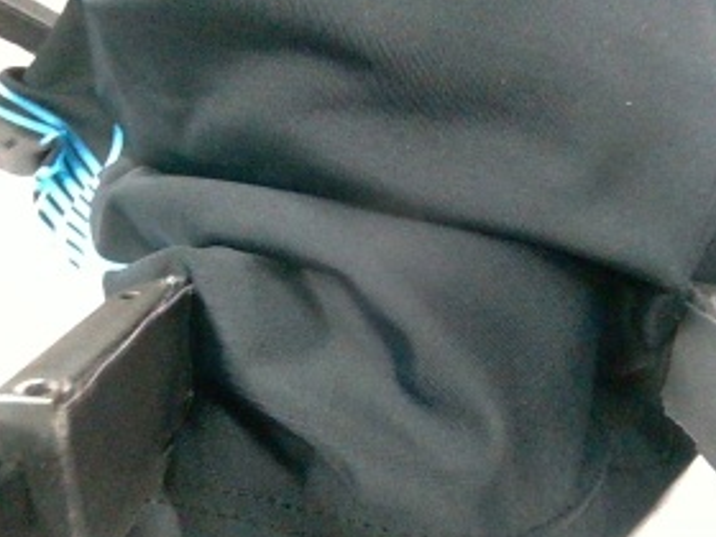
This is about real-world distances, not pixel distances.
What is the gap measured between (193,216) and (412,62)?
0.042 meters

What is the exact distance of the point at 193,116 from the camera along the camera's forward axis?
0.286ft

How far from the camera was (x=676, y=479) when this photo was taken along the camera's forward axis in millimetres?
89

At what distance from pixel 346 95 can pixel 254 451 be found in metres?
0.053

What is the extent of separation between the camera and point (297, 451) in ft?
0.269

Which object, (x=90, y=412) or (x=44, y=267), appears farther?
(x=44, y=267)

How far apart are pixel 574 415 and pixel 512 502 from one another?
0.016 m

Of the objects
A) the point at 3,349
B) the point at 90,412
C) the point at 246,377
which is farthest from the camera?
the point at 3,349

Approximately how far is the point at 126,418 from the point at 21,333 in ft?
0.461

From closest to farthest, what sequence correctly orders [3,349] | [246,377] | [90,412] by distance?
[90,412], [246,377], [3,349]

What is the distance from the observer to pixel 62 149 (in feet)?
0.669

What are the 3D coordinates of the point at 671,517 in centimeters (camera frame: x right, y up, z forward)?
(5.1, -4.0, 8.9)

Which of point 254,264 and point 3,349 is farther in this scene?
point 3,349

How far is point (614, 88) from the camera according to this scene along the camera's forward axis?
6.9 cm

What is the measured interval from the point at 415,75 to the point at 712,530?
3.57 inches

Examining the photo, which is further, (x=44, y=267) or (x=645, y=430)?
(x=44, y=267)

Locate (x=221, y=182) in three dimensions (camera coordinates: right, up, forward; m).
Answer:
(-0.022, 0.014, 0.089)

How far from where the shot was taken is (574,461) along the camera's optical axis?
85 mm

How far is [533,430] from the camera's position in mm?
80

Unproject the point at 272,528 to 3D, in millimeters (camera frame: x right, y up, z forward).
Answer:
(-12, -38, 82)

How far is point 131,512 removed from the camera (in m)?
0.071

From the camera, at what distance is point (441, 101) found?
0.071 meters

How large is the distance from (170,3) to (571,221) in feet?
0.204
